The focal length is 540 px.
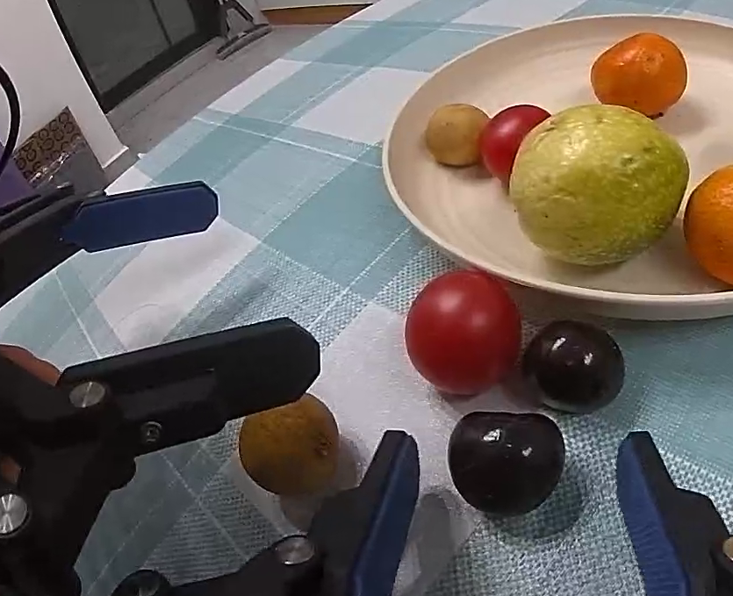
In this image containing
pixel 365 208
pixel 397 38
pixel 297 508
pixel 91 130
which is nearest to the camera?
pixel 297 508

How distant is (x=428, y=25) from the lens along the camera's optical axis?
0.364 metres

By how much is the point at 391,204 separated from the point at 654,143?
0.117m

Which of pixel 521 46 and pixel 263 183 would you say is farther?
pixel 263 183

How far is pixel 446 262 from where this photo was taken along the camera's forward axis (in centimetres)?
18.6

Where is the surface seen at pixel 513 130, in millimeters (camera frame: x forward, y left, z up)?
(176, -49, 59)

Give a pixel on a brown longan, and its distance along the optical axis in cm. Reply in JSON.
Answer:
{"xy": [290, 444], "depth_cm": 13.0}

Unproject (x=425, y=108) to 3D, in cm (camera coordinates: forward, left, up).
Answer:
(22.3, -2.2, 8.2)

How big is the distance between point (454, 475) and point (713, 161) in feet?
0.500

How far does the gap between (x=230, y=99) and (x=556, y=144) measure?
319mm

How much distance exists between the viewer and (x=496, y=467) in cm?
10.9

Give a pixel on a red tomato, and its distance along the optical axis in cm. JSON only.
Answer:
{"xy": [463, 332], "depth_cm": 12.8}

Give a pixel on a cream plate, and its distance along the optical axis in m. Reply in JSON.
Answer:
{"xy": [456, 211], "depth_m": 0.193}

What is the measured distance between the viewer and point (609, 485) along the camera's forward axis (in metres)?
0.114

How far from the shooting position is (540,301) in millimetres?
141

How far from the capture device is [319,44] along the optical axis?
0.407 metres

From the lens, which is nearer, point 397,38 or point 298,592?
point 298,592

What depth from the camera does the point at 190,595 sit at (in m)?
0.076

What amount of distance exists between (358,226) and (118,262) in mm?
151

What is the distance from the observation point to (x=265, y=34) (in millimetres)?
2208
